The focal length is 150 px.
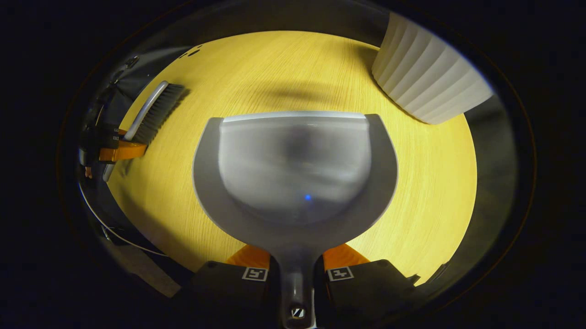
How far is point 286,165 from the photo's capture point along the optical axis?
0.150 m

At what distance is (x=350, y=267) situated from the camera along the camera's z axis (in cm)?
6.4

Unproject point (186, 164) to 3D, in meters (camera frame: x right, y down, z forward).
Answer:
(-0.151, -0.005, 0.165)

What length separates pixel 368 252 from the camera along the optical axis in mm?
139

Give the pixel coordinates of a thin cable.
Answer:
(123, 240)

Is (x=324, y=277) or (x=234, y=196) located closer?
(x=324, y=277)

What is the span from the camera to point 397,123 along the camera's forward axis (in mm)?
177

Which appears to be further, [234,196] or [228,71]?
[228,71]

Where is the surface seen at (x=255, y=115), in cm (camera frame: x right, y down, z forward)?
(-4.3, -6.7, 15.0)

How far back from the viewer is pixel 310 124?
0.494ft

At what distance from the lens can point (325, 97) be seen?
0.602ft

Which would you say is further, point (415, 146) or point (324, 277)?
point (415, 146)

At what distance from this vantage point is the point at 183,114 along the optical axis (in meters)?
0.183

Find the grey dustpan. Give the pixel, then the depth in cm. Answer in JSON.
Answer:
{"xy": [295, 173], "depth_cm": 14.9}

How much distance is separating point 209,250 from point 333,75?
355 millimetres

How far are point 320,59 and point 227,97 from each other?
0.191 metres

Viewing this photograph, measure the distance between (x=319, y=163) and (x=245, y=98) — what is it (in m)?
0.153

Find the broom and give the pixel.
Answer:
[155,112]

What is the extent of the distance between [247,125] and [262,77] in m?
0.124

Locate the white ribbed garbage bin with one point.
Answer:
(430,82)

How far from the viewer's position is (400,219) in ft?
0.484
